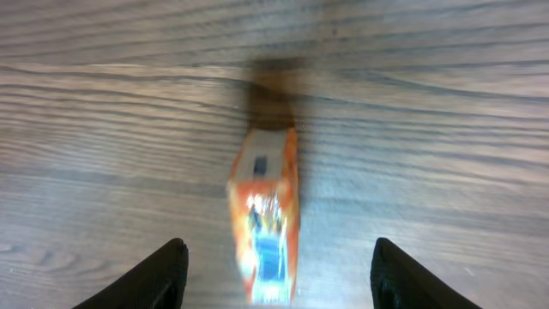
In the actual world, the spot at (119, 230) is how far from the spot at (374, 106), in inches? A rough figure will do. 8 inches
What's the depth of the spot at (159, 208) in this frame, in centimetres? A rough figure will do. 20 centimetres
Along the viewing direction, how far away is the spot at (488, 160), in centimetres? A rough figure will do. 13 centimetres
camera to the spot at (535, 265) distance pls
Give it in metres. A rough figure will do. 0.16 metres
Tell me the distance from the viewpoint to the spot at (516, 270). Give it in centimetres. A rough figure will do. 16 centimetres
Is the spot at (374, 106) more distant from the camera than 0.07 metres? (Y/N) Y
